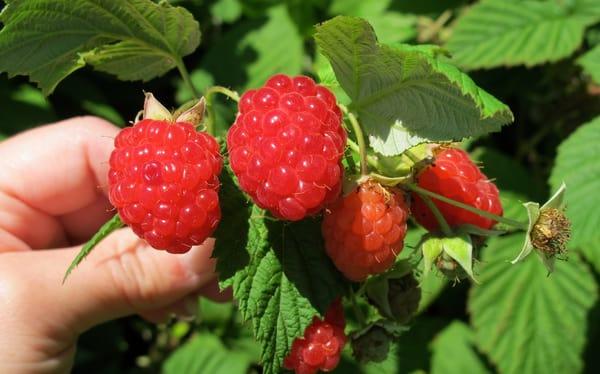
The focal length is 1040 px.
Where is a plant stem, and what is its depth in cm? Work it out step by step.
Location: (467, 207)
Opposite edges: (403, 185), (526, 228)
Size in pixels = √((526 - 403)² + (228 - 185)²) = 130 px
Actual size ≈ 2.5 cm
Depth = focal length · actual size / size in pixels = 1040 · 2.5 / 130 = 20.0 cm
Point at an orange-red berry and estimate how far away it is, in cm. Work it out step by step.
Location: (365, 230)
Opposite edges: (344, 274), (386, 189)
Size in pixels = √((386 - 344)² + (274 - 189)²) = 95 px
Actual size ≈ 1.8 cm
Depth = focal length · actual size / size in pixels = 1040 · 1.8 / 95 = 19.7 cm
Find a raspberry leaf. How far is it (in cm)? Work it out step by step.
Location: (405, 90)
Opposite edges: (315, 38), (497, 130)
Size in pixels = √((497 - 315)² + (130 - 38)²) = 204 px
Actual size ≈ 3.9 cm
Depth = focal length · actual size / size in pixels = 1040 · 3.9 / 204 = 19.9 cm
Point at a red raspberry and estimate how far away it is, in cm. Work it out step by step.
Location: (288, 146)
Opposite edges: (282, 74), (293, 220)
Size in pixels = √((293 - 282)² + (220 - 74)²) = 146 px
Actual size ≈ 2.6 cm
Depth = focal length · actual size / size in pixels = 1040 · 2.6 / 146 = 18.5 cm
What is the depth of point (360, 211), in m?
0.195
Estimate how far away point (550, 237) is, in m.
0.198
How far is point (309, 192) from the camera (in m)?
0.184
